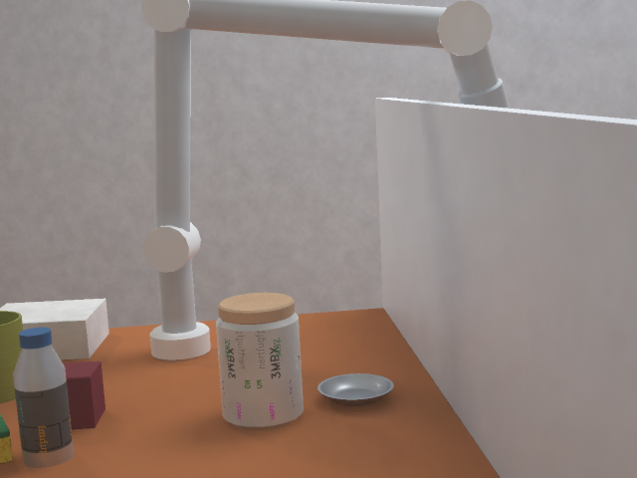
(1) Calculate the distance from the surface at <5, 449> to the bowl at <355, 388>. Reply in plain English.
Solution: Taking depth into account, the surface at <5, 449> and the bowl at <355, 388> are 38.4 centimetres apart.
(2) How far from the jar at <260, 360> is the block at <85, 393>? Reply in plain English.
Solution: The distance from the block at <85, 393> to the jar at <260, 360> is 19.8 centimetres.
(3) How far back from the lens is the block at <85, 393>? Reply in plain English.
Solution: The depth of the block at <85, 393> is 95.1 centimetres.
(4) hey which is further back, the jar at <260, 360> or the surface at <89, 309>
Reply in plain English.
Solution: In terms of distance to the camera, between the jar at <260, 360> and the surface at <89, 309> the larger belongs to the surface at <89, 309>.
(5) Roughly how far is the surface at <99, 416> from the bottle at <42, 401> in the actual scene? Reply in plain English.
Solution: The distance from the surface at <99, 416> to the bottle at <42, 401> is 13.2 centimetres.
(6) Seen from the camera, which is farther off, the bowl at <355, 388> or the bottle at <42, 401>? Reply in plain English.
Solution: In terms of distance to the camera, between the bowl at <355, 388> and the bottle at <42, 401> the larger belongs to the bowl.
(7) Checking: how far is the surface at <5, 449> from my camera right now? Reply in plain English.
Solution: The surface at <5, 449> is at a depth of 87.6 centimetres.
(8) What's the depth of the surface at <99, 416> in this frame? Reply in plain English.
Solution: Along the camera's viewing axis, the surface at <99, 416> is 97.8 centimetres out.
